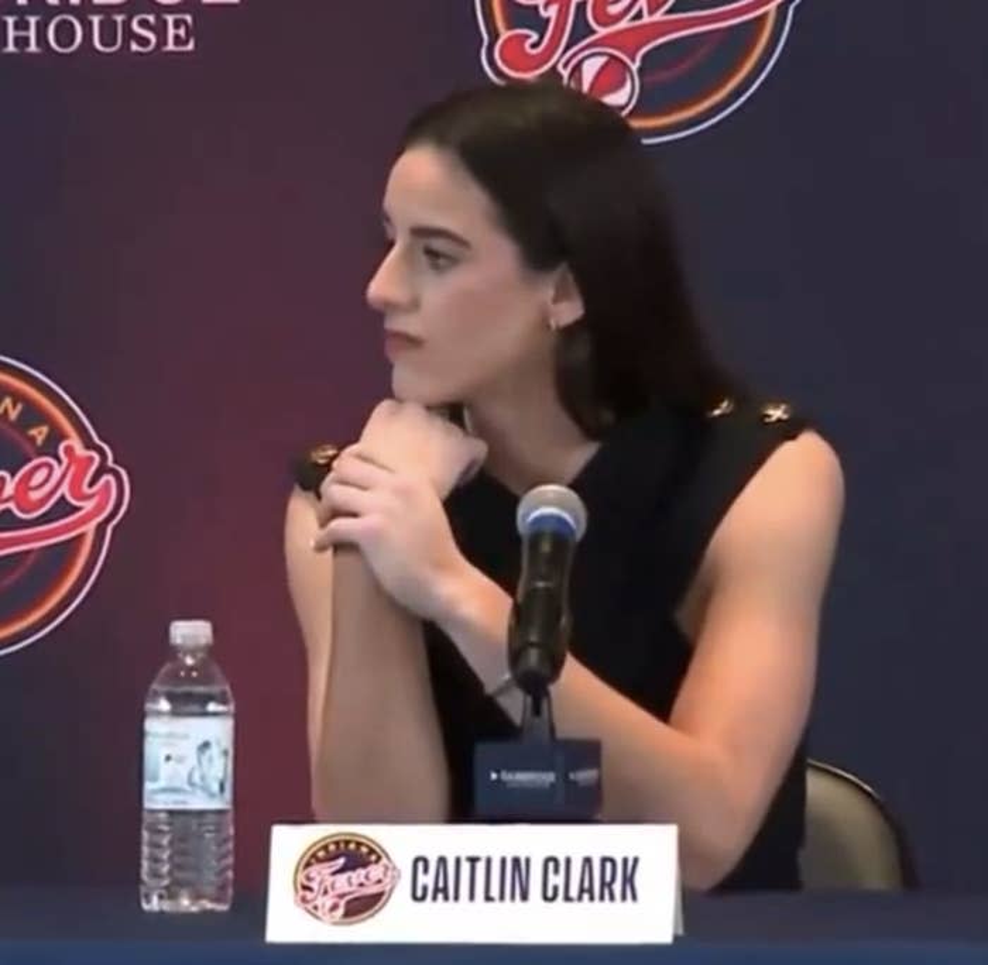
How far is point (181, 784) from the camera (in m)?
10.719
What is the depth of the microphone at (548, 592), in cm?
1045.3
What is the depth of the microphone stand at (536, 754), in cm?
1046.6
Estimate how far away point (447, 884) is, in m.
10.397
